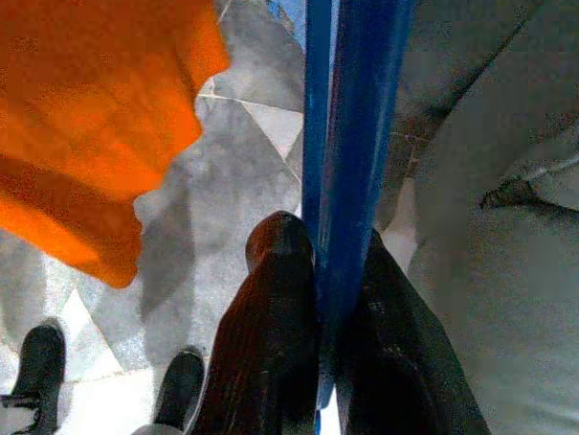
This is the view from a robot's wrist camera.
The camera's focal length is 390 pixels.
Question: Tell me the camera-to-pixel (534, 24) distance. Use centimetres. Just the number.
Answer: 39.6

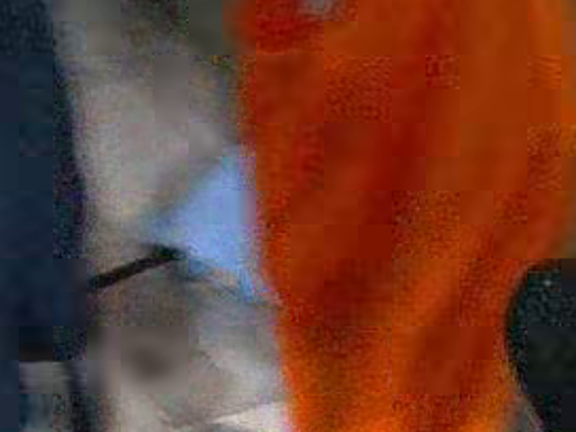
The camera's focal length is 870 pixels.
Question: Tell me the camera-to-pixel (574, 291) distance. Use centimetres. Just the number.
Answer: 9.1

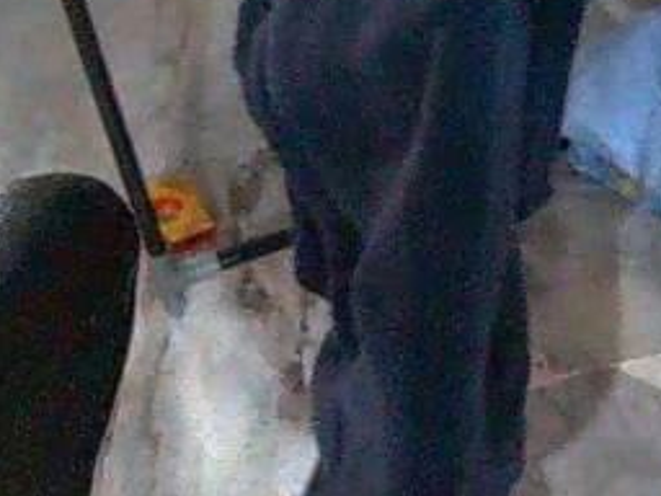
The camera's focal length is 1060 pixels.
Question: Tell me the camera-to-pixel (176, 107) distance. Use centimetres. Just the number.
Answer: 108.4

